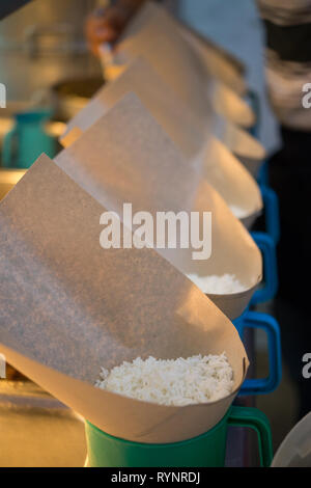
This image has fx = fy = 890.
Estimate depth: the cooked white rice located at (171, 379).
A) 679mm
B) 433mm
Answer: A
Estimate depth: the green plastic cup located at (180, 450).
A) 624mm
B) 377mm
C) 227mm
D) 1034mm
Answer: A
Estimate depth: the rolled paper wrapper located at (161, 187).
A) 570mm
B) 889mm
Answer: B
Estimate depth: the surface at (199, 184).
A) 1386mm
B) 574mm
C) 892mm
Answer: C
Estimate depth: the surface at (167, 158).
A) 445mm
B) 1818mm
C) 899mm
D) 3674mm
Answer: C
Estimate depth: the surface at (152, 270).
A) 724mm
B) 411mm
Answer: A
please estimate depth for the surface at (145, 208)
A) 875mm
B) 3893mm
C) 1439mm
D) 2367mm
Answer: A
